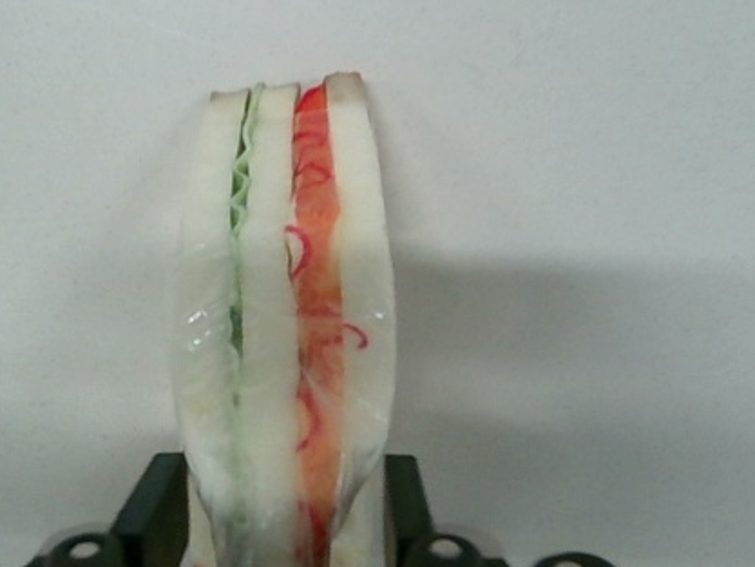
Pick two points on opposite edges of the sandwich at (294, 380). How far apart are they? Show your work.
True size ~ 4.7 cm
Endpoints: (174, 380), (395, 380)
Size in pixels = 395 - 174 = 221 px
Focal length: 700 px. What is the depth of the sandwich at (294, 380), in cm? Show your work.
Distance = focal length * true size / size in pixels = 700 * 4.7 / 221 = 14.9 cm
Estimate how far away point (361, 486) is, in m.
0.148
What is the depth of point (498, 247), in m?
0.220
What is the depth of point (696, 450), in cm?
23.4
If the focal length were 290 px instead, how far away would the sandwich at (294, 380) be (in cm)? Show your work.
Distance = focal length * true size / size in pixels = 290 * 4.7 / 221 = 6.2 cm
